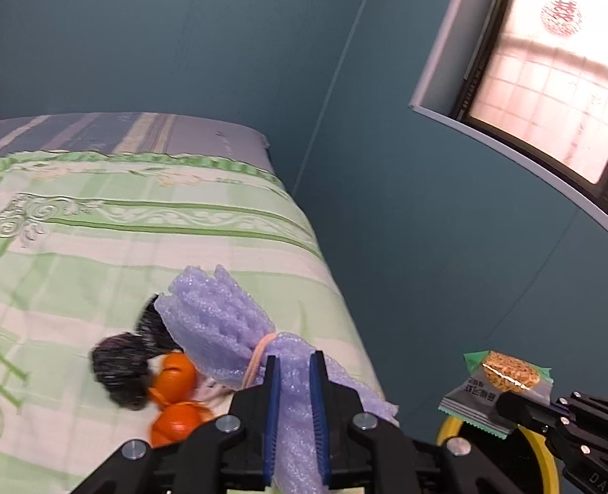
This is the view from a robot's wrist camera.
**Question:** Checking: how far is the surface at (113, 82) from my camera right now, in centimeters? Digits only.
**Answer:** 124.0

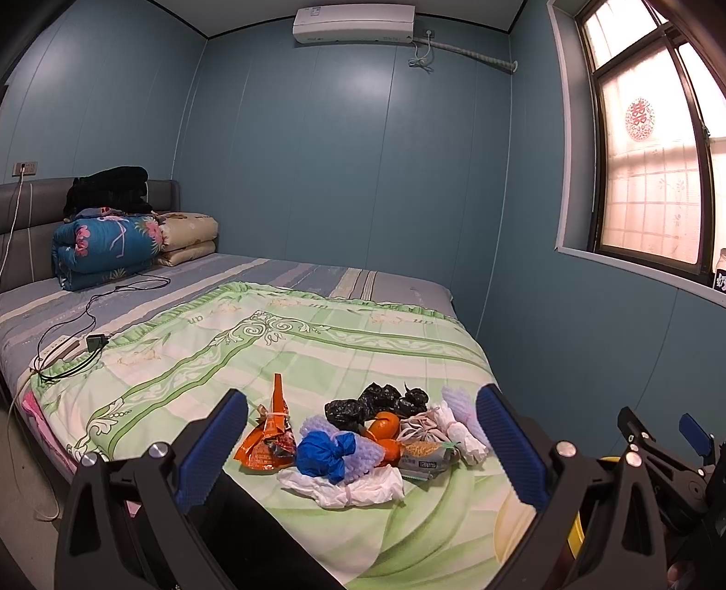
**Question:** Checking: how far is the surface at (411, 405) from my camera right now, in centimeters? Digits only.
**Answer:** 43.8

